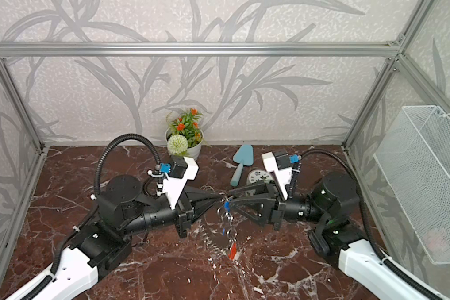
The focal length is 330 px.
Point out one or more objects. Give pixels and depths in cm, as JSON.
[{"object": "potted artificial flowers", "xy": [184, 136], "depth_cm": 105.1}]
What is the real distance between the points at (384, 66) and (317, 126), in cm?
29.4
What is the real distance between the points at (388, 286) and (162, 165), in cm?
39.8
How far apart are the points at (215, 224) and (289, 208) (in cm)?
40.8
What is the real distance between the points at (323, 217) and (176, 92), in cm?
69.1
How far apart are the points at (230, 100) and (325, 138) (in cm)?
43.5
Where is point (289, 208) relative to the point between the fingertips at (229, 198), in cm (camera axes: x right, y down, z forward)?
11.2, 1.6, -3.3
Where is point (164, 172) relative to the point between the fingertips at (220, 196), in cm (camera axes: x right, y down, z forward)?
-10.5, -4.7, -7.5
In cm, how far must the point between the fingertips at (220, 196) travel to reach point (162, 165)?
15.2
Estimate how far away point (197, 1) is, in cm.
89.0
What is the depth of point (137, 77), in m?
1.071
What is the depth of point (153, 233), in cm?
99.8
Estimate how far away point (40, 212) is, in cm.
105.2
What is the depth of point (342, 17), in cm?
93.3
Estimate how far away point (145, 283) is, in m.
0.896
